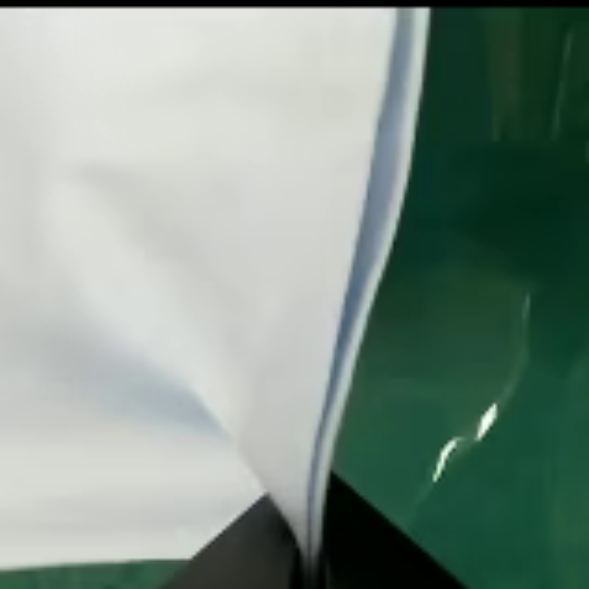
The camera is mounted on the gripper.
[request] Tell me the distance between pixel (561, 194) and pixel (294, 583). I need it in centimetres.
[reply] About 16.2 centimeters
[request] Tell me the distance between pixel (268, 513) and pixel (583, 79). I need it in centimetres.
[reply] About 15.5 centimeters
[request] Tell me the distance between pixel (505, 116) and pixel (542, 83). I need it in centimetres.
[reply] About 1.2 centimeters
